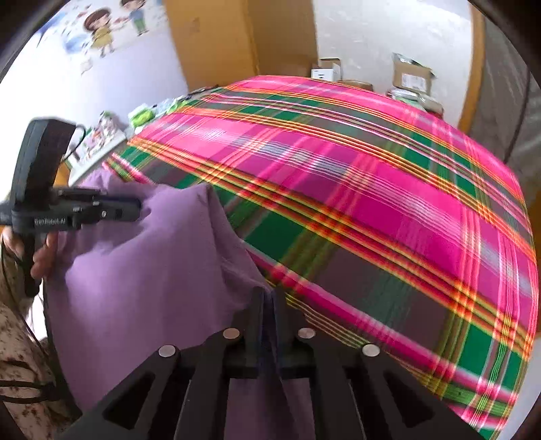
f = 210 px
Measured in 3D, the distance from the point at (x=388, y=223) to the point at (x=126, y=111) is 167.7cm.
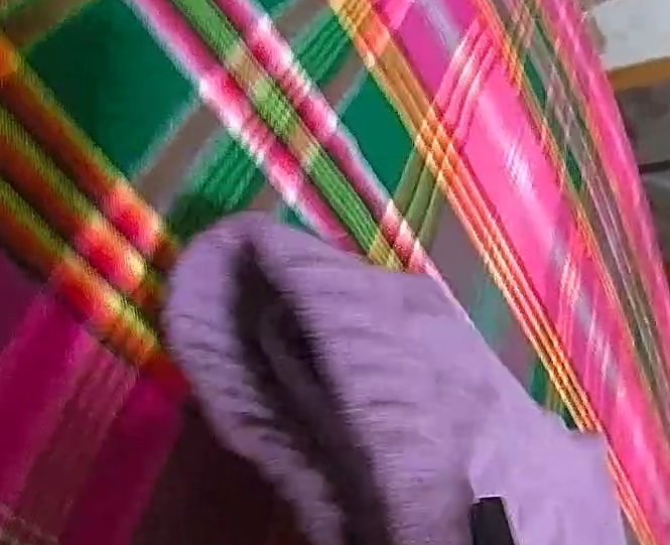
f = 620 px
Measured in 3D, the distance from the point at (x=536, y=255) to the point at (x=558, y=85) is 17.7cm.
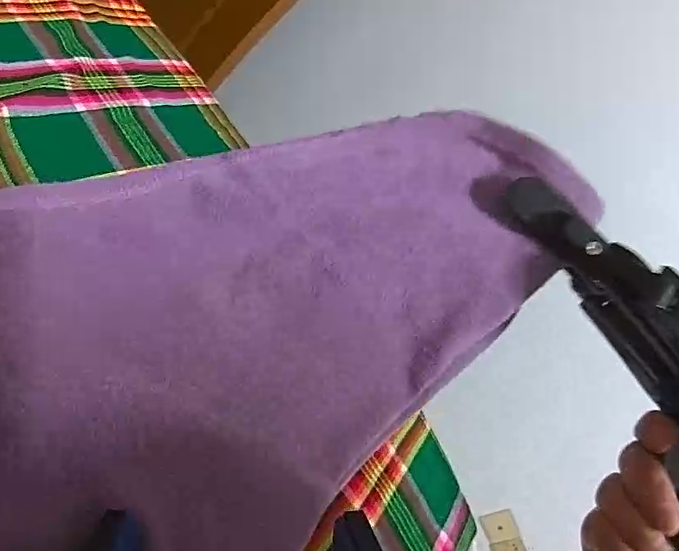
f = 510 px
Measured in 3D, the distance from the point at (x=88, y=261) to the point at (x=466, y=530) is 22.1cm.
